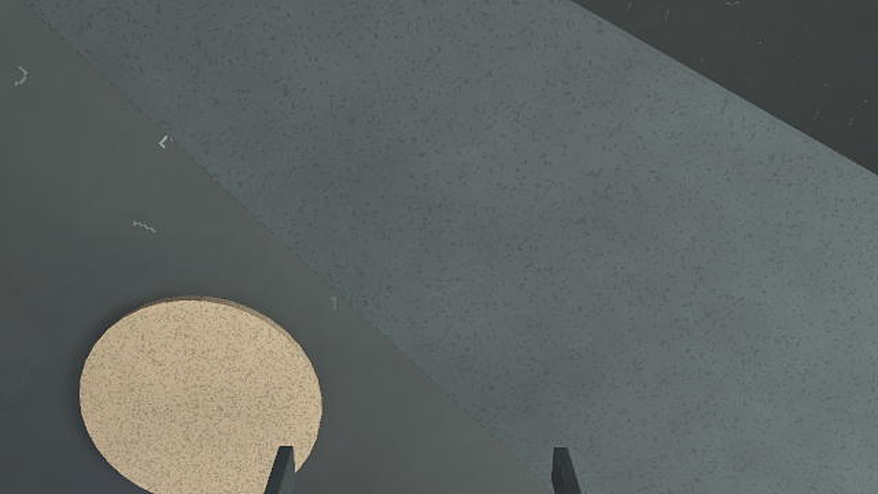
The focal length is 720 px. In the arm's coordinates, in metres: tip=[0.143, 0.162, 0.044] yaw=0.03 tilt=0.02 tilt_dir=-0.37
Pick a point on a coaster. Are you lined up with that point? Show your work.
Coaster: pixel (199, 397)
Where the gripper would land: (421, 343)
Offset right in the image ≈ -0.080 m
Offset up in the image ≈ -0.019 m
Image right, in the arm's axes = (cos(yaw), sin(yaw)) = (cos(0.03), sin(0.03)) = (1.000, 0.030)
Image up, in the arm's axes = (-sin(yaw), cos(yaw)) = (-0.030, 1.000)
Move = offset right × image right + offset up × image up = -0.080 × (1.000, 0.030) + (-0.019) × (-0.030, 1.000) = (-0.079, -0.021) m
Goal = tip + move = (0.143, 0.162) + (-0.079, -0.021) = (0.064, 0.141) m
Distance to move = √((-0.079)² + (-0.021)²) = 0.082 m
Lined up (within 0.02 m)? 0.082 ≥ 0.02, so no
